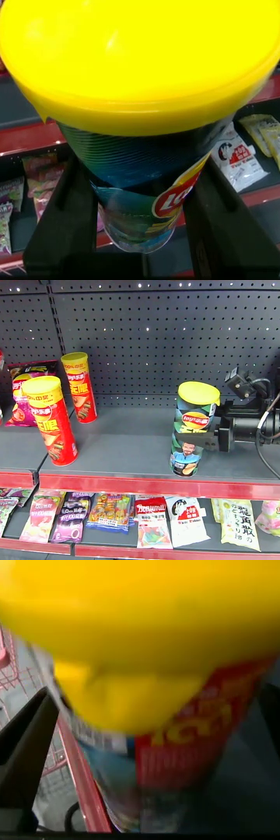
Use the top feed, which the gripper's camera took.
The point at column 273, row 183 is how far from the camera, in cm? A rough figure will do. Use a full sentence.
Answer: Looking through the camera, the point at column 273, row 183 is about 79 cm away.
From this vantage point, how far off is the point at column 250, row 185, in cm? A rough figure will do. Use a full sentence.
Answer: The estimated depth of the point at column 250, row 185 from the camera is 78 cm.
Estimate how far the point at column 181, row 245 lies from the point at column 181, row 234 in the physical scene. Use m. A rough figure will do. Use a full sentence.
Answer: The direct distance between the point at column 181, row 234 and the point at column 181, row 245 works out to 0.04 m.
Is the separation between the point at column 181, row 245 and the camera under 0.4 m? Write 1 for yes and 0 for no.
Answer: 0
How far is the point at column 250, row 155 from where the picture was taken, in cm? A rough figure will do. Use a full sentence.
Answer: Looking through the camera, the point at column 250, row 155 is about 82 cm away.
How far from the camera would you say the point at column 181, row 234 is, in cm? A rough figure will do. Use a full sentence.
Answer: Relative to the camera, the point at column 181, row 234 sits at a depth of 106 cm.
